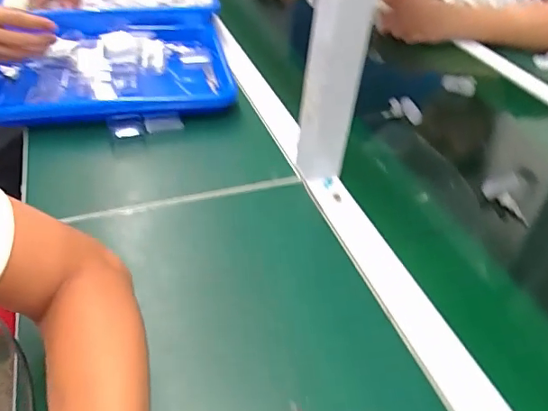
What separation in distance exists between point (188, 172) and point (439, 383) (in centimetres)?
36.0

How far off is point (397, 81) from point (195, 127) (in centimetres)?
52.4

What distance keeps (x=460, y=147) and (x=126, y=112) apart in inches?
36.30

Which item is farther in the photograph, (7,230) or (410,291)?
(410,291)

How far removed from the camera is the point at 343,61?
18.44 inches

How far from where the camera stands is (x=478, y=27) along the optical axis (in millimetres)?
938

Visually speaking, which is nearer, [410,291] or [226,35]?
[410,291]

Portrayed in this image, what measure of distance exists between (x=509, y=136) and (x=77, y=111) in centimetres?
172.0

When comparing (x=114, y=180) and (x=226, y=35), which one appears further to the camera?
(x=226, y=35)

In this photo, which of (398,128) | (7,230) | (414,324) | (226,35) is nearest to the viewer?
(7,230)

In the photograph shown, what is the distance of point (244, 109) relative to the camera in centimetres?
64.1

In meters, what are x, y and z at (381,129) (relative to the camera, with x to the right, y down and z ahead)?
(0.262, -0.188, 1.233)

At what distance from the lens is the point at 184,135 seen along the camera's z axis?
0.608 m

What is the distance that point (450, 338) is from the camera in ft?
1.365

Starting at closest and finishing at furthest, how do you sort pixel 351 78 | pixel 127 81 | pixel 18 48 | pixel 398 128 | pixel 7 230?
1. pixel 7 230
2. pixel 351 78
3. pixel 18 48
4. pixel 127 81
5. pixel 398 128

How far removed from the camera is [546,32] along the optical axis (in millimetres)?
924

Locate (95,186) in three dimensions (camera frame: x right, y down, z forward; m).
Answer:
(-0.219, -0.025, 0.609)

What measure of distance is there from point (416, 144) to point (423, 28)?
30.3 centimetres

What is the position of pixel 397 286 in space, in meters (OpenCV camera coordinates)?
(0.108, 0.069, 0.456)

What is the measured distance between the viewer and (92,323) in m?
0.304

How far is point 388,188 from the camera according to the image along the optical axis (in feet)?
4.741

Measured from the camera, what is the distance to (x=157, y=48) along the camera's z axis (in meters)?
0.710
